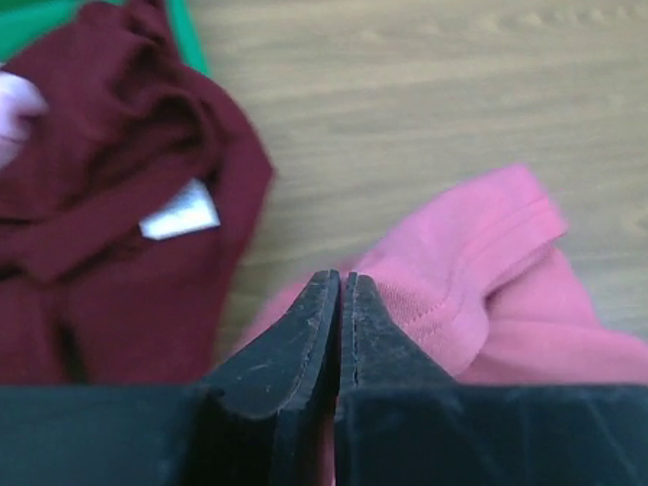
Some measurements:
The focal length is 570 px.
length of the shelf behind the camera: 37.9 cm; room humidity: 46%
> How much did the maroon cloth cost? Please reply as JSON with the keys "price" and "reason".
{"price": null, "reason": "The photo doesn't show what the cloth cost, so I can't tell."}
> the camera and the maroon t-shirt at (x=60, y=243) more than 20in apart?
No
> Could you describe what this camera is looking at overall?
Dark gripper fingers reach in from the bottom of the view, over a crumpled piece of pink fabric on a wood-grain surface. To the left is a heap of maroon cloth with a small white tag or label on it. A bit of something green shows in the top left corner.
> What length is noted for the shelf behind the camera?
37.9 cm
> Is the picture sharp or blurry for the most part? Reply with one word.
Blurry
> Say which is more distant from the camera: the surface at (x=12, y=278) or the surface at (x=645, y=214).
The surface at (x=645, y=214)
